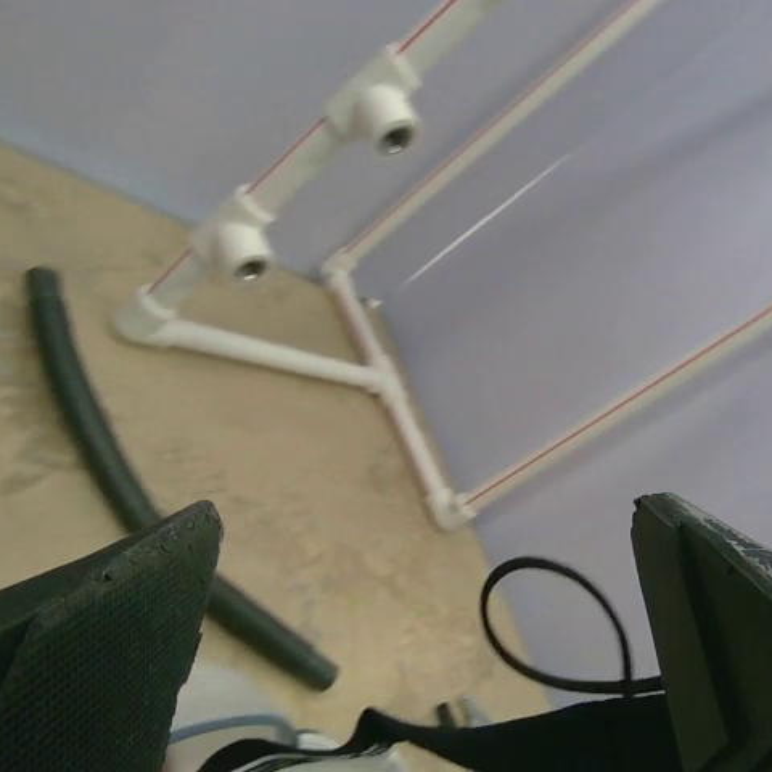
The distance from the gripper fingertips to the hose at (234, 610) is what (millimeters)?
I estimate 397 millimeters.
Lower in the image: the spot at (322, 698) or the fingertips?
In the image, the spot at (322, 698) appears lower than the fingertips.
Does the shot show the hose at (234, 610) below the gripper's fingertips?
Yes.
